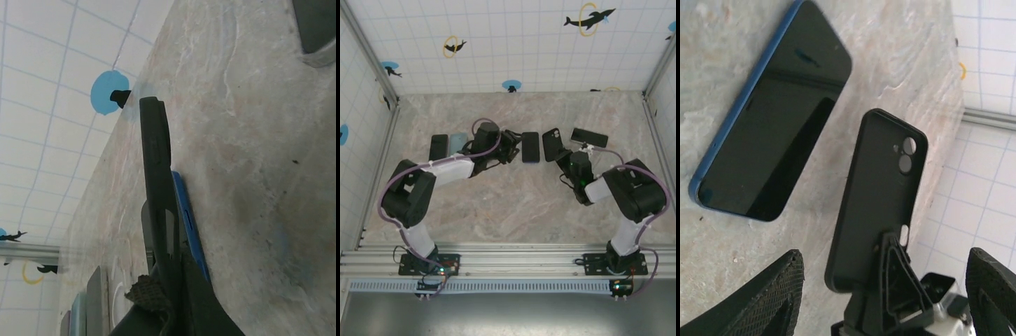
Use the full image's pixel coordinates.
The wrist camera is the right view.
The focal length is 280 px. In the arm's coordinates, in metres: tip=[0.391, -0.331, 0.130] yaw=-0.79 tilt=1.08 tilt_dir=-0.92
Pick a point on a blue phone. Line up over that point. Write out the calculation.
Blue phone: at (774, 115)
Going straight down, the gripper lands at: (683, 171)
Offset right in the picture ≈ 0.059 m
Offset up in the picture ≈ 0.011 m
Picture right, in the arm's axes = (cos(yaw), sin(yaw)) = (cos(-0.79), sin(-0.79)) = (0.704, -0.710)
Picture up, in the arm's axes = (-sin(yaw), cos(yaw)) = (0.710, 0.704)
Move = offset right · picture right + offset up · picture up = 0.059 · (0.704, -0.710) + 0.011 · (0.710, 0.704) = (0.049, -0.034) m
New position = tip + move = (0.391, -0.331) + (0.049, -0.034) = (0.440, -0.365) m
Distance to move = √(0.049² + (-0.034)²) = 0.060 m
Lined up to begin with (within 0.02 m)? 0.060 ≥ 0.02, so no
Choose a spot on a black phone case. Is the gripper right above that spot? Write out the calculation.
Black phone case: at (881, 189)
Going straight down, the gripper lands at: (683, 171)
Offset right in the picture ≈ 0.106 m
Offset up in the picture ≈ -0.064 m
Picture right, in the arm's axes = (cos(yaw), sin(yaw)) = (cos(-0.79), sin(-0.79)) = (0.704, -0.710)
Picture up, in the arm's axes = (-sin(yaw), cos(yaw)) = (0.710, 0.704)
Move = offset right · picture right + offset up · picture up = 0.106 · (0.704, -0.710) + (-0.064) · (0.710, 0.704) = (0.029, -0.120) m
New position = tip + move = (0.391, -0.331) + (0.029, -0.120) = (0.420, -0.451) m
Distance to move = √(0.029² + (-0.120)²) = 0.123 m
Lined up (within 0.02 m)? 0.123 ≥ 0.02, so no
